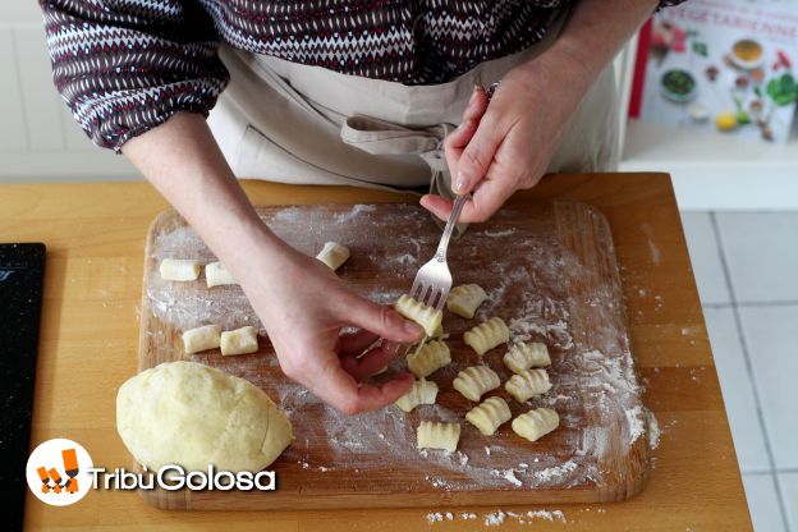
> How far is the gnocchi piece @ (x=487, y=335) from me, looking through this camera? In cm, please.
The depth is 118.2 cm.
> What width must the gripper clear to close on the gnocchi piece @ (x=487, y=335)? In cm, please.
Close to 2.1 cm.
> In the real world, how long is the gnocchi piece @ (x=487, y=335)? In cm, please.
Best guess, 3.6 cm.
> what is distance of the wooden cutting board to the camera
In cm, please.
112.8 cm or so.
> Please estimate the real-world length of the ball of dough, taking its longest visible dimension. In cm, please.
Approximately 13.3 cm.
